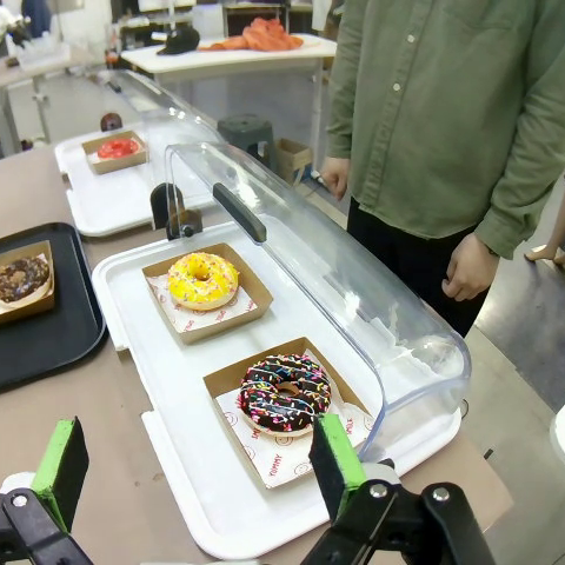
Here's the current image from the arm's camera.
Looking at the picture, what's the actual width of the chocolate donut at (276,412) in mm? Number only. 92
